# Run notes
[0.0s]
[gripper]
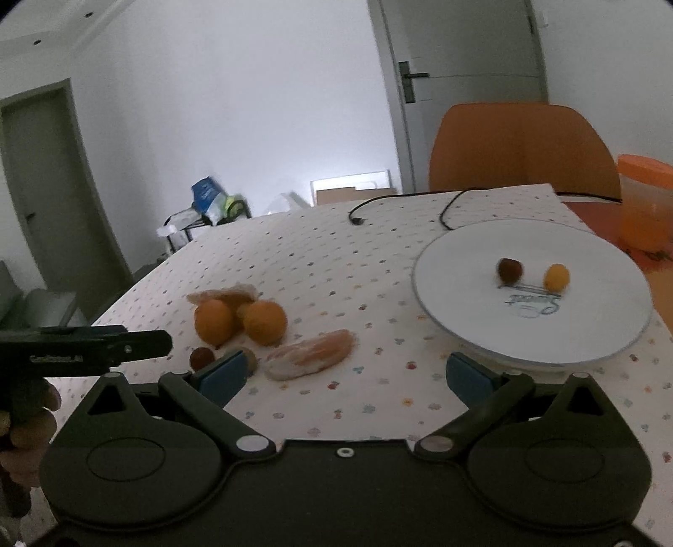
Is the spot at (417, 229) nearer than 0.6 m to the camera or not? Yep
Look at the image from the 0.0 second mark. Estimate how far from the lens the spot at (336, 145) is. 1.64 m
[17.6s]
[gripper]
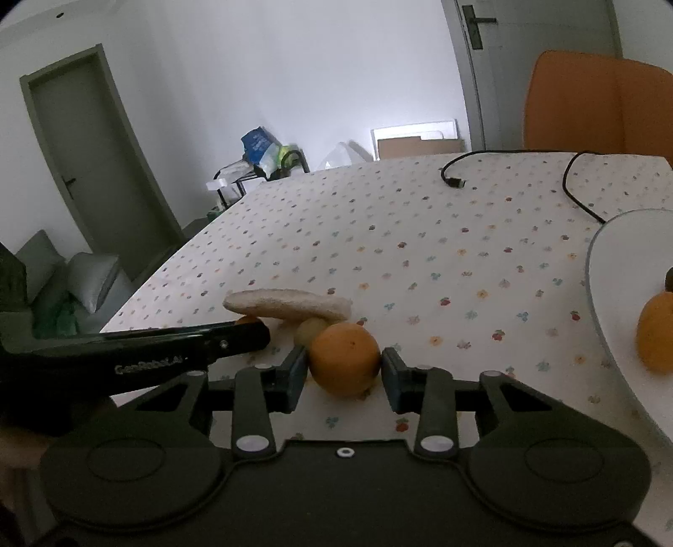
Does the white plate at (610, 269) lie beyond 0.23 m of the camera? Nope
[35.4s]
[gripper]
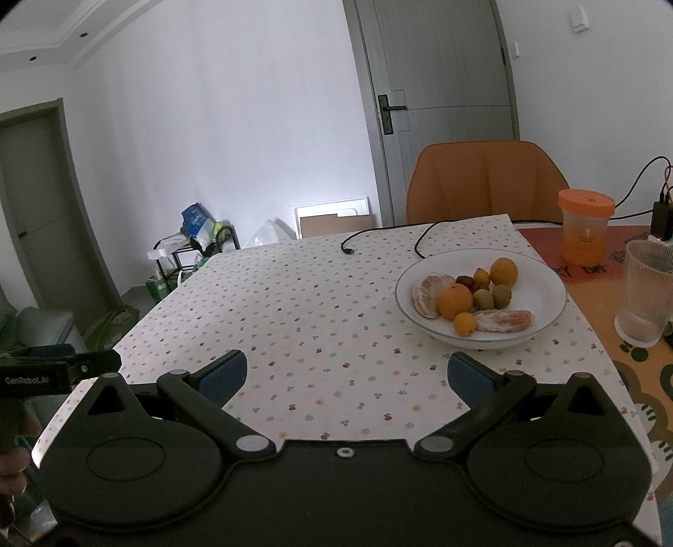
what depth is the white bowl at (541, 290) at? 0.33 m
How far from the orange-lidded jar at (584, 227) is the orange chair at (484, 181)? 0.45 m
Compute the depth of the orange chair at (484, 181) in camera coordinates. 0.78 m
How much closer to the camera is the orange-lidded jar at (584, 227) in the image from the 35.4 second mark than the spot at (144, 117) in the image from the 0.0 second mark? 1.36 m
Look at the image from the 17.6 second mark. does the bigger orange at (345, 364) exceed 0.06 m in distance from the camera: Yep
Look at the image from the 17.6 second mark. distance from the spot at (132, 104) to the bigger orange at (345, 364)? 2.84 m
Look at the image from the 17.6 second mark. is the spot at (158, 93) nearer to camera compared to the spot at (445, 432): Nope
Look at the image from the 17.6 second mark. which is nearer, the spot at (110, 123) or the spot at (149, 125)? The spot at (110, 123)
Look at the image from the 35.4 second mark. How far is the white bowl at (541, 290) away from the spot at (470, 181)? 0.53 m
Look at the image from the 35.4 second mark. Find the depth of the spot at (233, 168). 1.85 m
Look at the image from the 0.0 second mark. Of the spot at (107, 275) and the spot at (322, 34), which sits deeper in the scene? The spot at (107, 275)
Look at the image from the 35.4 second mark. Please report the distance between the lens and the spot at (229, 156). 1.81 m
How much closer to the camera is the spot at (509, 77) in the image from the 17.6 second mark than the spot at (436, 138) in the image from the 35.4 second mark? 0.49 m
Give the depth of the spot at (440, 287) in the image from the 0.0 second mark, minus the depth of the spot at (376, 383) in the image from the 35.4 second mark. -0.04 m
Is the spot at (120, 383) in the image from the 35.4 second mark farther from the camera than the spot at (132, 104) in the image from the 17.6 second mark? Nope
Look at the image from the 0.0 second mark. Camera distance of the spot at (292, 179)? 1.80 m
